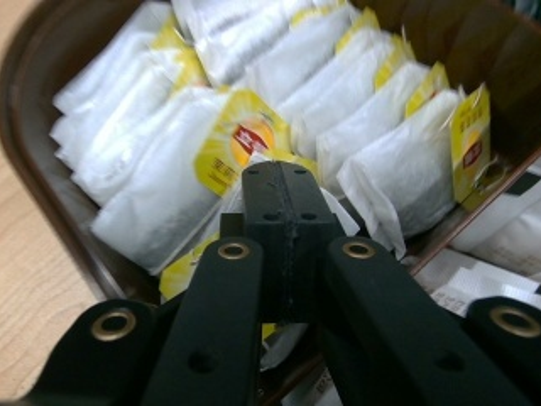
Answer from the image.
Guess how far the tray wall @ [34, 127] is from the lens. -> 4.1 in
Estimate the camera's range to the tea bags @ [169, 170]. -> 4.2 in
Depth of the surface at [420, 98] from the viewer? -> 4.7 in
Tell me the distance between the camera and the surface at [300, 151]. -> 4.6 in
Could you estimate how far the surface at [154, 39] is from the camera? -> 5.1 in
